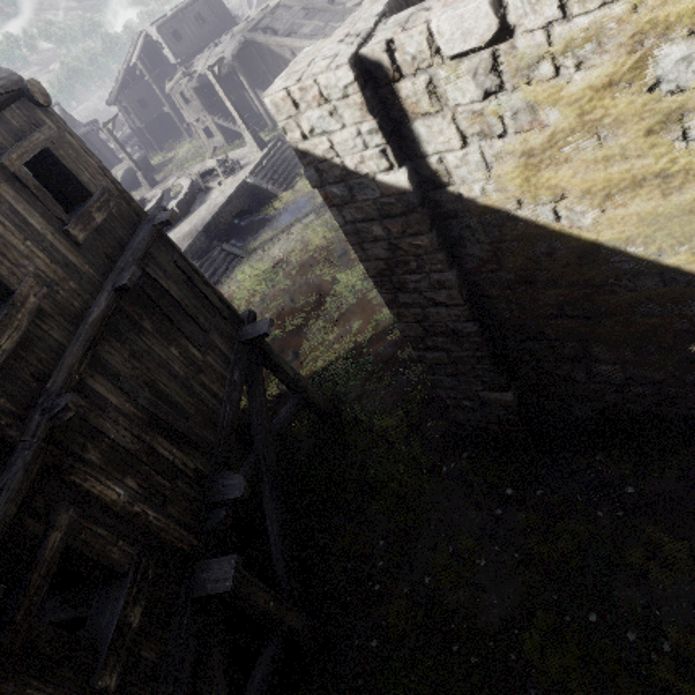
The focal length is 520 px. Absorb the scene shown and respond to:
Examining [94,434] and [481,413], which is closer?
[94,434]

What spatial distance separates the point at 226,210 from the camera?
922 inches

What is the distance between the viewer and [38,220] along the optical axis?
634 centimetres

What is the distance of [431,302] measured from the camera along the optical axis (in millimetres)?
7671

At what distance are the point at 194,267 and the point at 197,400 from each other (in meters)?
2.63

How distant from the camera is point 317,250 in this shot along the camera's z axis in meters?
19.3

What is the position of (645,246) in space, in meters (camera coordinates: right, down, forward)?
(3.24, -1.15, 5.91)

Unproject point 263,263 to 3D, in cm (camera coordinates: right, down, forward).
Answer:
(-348, -347, 2075)

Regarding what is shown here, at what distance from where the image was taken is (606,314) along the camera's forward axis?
6.97 metres

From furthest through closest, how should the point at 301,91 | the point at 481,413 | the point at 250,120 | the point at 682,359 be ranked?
1. the point at 250,120
2. the point at 481,413
3. the point at 682,359
4. the point at 301,91

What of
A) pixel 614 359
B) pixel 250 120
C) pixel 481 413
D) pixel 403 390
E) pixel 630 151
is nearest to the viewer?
pixel 630 151

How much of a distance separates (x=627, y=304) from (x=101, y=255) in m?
7.08

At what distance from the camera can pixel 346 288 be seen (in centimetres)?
1750

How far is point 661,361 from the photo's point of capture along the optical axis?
284 inches

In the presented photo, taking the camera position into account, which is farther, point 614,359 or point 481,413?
point 481,413

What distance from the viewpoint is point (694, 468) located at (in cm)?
795

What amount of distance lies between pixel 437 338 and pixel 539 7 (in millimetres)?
4768

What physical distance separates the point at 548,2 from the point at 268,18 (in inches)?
1339

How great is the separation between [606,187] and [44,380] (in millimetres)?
6511

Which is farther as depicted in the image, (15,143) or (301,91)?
(15,143)

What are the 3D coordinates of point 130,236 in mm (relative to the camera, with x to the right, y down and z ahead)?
(-3521, -1811, 8003)

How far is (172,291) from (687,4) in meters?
7.27

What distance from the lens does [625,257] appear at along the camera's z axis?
6172mm
